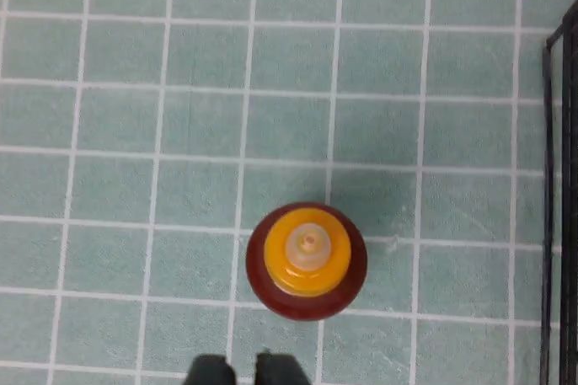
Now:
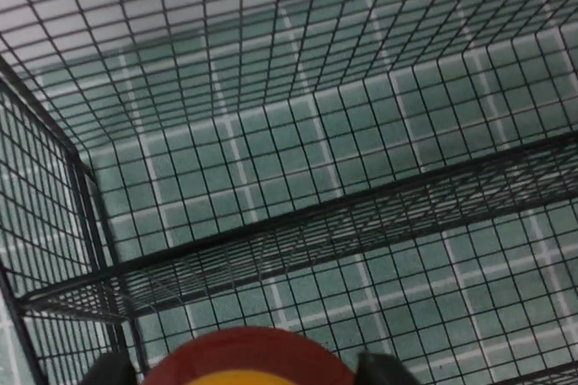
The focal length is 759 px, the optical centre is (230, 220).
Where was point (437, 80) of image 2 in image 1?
out of view
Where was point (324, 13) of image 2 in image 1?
out of view
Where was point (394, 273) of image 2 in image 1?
out of view
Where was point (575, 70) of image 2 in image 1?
out of view
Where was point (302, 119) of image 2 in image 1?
out of view
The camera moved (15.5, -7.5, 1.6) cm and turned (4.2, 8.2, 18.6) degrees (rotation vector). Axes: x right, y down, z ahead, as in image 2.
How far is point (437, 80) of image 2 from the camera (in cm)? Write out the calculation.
Same point in image 1: out of view, so can't triangulate
Depth by eye ≈ 42.0 cm
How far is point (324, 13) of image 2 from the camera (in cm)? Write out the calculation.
Same point in image 1: out of view, so can't triangulate
Depth by eye ≈ 42.6 cm
